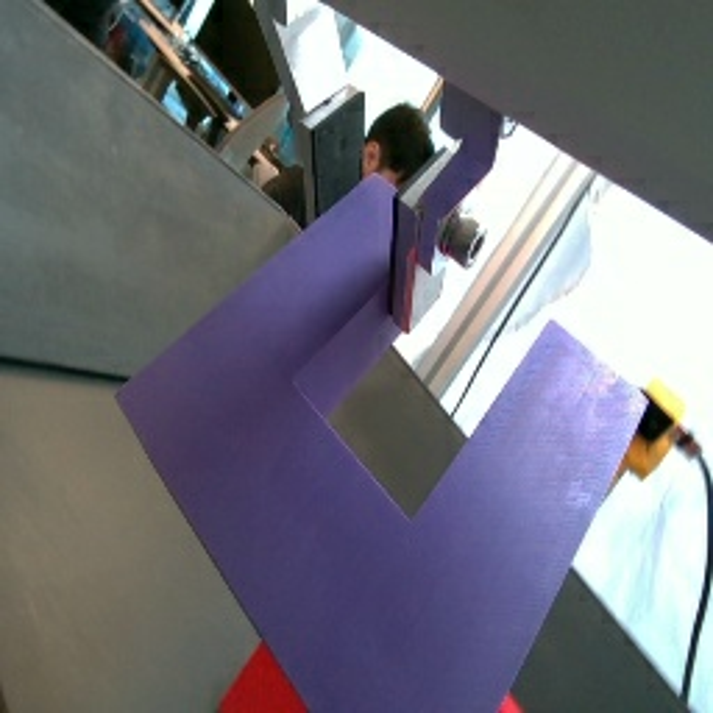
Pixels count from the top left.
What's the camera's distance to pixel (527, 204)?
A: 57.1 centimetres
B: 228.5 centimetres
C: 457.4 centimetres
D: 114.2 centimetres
A
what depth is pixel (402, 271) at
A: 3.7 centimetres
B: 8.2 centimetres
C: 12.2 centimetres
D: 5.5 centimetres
C
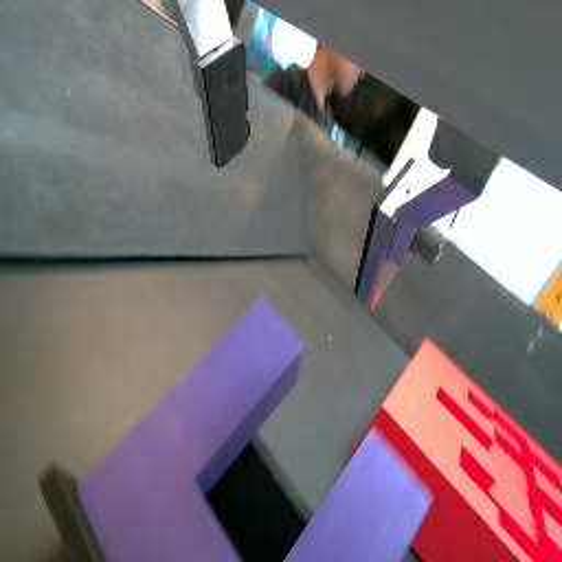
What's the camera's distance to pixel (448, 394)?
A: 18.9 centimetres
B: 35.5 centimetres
B
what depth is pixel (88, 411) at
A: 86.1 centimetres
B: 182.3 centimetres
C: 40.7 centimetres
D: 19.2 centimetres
D
